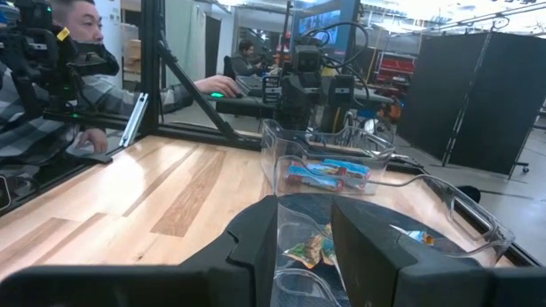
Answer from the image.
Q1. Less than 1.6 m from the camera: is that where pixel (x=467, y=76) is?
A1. no

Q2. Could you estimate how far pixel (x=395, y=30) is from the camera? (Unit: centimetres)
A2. about 469 cm

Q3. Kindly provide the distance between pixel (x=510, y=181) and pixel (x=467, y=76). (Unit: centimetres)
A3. about 154 cm

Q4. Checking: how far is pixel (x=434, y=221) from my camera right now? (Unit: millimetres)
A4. about 532 mm

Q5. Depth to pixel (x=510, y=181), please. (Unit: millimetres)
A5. about 3788 mm

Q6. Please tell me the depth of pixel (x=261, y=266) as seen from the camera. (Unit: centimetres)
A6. about 7 cm

